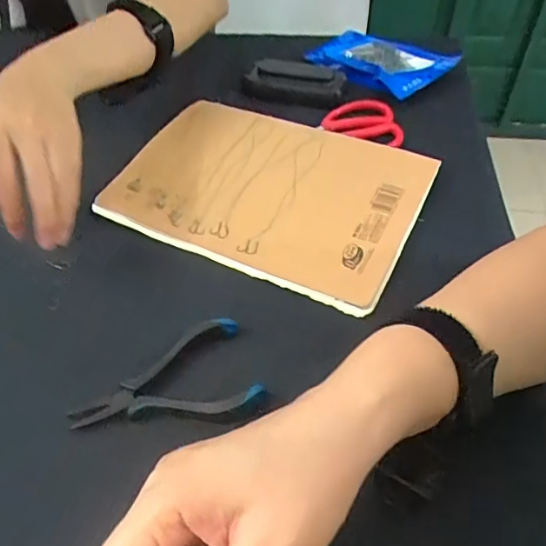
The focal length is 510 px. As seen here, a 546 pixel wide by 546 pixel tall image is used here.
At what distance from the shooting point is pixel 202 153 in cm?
48.6

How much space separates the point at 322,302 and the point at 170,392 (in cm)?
12.8

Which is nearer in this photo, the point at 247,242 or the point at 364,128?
the point at 247,242

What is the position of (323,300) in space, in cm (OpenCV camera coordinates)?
(3.8, 2.0, 38.5)

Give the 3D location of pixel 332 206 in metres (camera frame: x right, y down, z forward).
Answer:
(0.050, -0.056, 0.435)

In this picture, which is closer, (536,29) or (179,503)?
(179,503)

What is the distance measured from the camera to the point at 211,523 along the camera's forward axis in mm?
191

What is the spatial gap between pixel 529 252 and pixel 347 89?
1.067 feet

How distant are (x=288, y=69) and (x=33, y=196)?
0.331 meters

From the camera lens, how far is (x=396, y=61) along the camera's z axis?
593 mm

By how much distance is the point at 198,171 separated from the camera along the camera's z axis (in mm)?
471

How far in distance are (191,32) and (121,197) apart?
0.686 ft

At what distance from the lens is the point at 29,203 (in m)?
0.370

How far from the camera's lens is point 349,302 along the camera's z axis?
379mm

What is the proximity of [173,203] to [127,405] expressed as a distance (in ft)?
0.632

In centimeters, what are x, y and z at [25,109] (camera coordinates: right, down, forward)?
(-17.9, -11.8, 37.1)

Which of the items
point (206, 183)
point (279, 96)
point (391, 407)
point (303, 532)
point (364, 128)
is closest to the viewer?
point (303, 532)

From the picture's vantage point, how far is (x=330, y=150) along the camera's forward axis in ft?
1.588

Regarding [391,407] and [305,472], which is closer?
[305,472]

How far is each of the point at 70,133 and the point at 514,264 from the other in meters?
0.324

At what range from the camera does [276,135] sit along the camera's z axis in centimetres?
50.3

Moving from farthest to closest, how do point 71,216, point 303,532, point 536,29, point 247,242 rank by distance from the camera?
point 536,29, point 247,242, point 71,216, point 303,532

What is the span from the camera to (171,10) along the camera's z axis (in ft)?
1.838
